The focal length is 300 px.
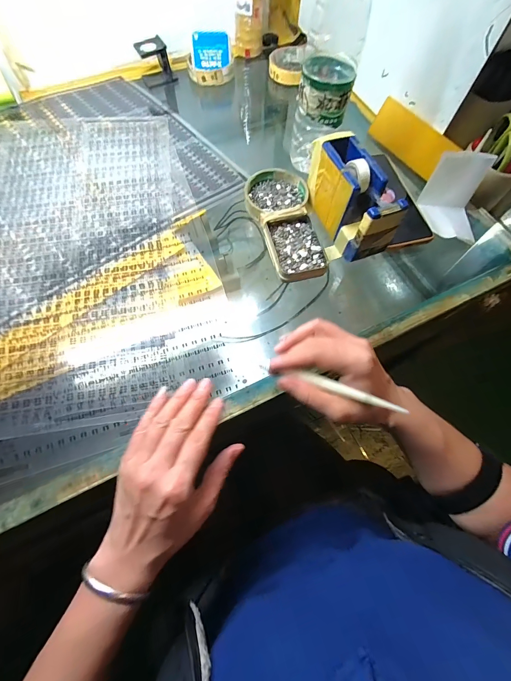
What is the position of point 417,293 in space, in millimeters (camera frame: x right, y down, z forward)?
(305, -89, 560)

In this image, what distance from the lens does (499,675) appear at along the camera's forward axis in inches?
5.74

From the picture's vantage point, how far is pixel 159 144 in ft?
1.458

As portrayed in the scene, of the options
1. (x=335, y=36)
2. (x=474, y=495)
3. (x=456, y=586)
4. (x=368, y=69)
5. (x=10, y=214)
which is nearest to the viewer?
(x=456, y=586)

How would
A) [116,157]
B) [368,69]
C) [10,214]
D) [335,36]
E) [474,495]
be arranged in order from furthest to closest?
[368,69] > [116,157] > [10,214] > [335,36] > [474,495]

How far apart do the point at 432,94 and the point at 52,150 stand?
54.1 centimetres

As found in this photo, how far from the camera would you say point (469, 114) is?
42.2 centimetres

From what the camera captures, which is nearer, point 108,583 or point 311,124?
point 108,583

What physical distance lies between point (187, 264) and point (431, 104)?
0.411m

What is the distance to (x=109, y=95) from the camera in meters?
0.499

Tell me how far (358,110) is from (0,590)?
73.20 inches

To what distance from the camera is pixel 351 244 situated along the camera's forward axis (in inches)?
13.78

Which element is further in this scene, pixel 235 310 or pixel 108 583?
pixel 235 310

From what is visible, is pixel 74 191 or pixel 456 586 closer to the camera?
pixel 456 586

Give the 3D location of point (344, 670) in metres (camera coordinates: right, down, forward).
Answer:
(0.047, 0.173, 0.156)

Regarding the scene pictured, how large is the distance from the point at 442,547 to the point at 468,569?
2.7 centimetres

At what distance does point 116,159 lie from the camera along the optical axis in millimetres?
424

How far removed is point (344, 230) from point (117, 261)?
27.3cm

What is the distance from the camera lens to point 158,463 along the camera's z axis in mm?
233

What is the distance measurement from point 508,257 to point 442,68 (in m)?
0.261

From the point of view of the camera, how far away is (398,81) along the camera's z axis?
451 mm

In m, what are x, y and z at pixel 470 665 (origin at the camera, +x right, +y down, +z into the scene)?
(0.109, 0.165, 0.151)

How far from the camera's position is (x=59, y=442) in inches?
10.84
